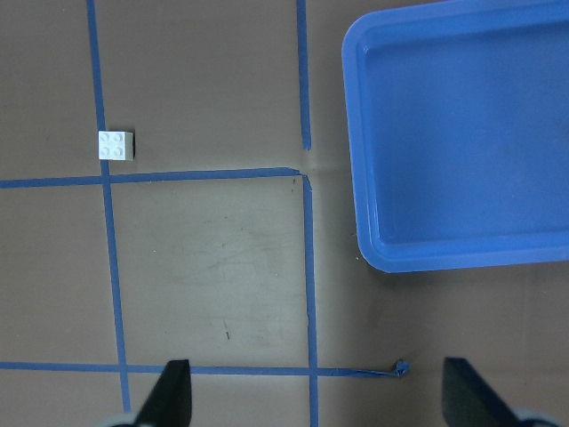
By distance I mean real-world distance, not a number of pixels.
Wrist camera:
The vector from the spot at column 113, row 361 to the spot at column 129, row 338 has a length of 4 cm.
Checking the spot at column 113, row 361 against the spot at column 466, row 192, the farther from the camera turns out to be the spot at column 113, row 361.
The z-distance from the camera to the spot at column 129, row 338 is 52 cm.
Of the pair the spot at column 358, row 207 and the spot at column 150, row 248, the one farther out is the spot at column 150, row 248.
The spot at column 150, row 248 and the spot at column 255, row 372 are 20 cm apart.
The 3D distance between the spot at column 466, row 192 and the spot at column 358, row 207 comes to 12 cm.
From the lens, the spot at column 255, row 372 is about 50 cm away.
The camera's distance to the spot at column 510, row 180 comes out to 44 cm.
